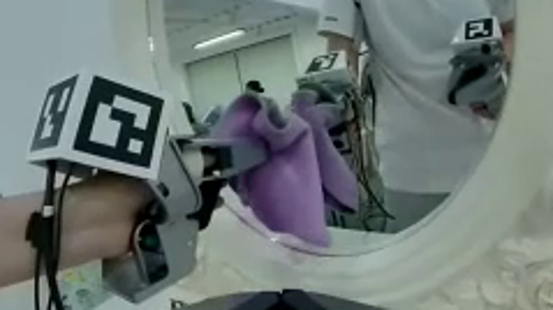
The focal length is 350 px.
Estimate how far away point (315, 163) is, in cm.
35.5
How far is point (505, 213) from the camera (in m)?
0.260
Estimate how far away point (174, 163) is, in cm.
23.5
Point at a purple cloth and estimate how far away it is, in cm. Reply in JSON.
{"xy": [288, 193], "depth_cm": 33.5}
